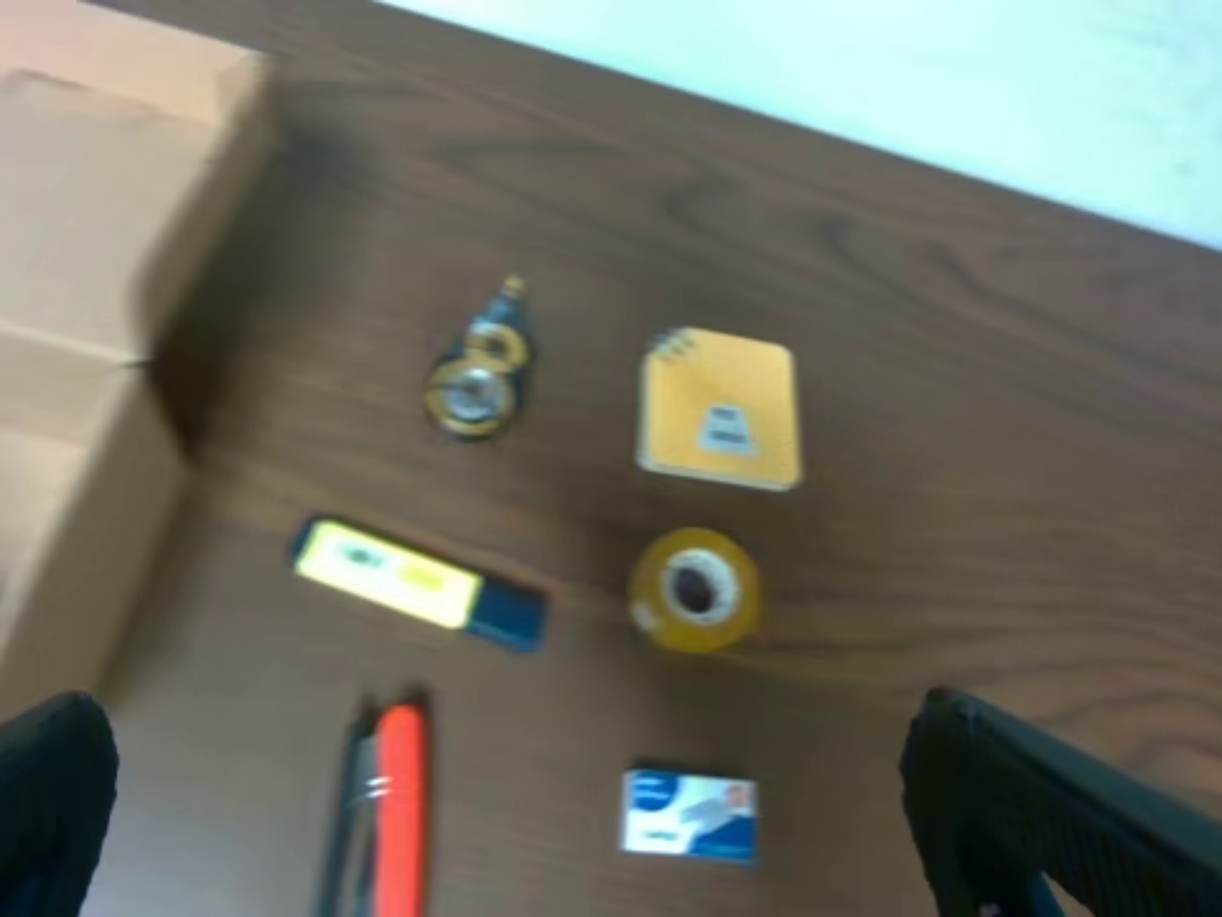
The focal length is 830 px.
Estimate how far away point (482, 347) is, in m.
0.41
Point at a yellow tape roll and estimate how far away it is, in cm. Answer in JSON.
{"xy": [693, 584], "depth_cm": 37.8}
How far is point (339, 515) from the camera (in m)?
0.38
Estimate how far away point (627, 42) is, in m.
0.51
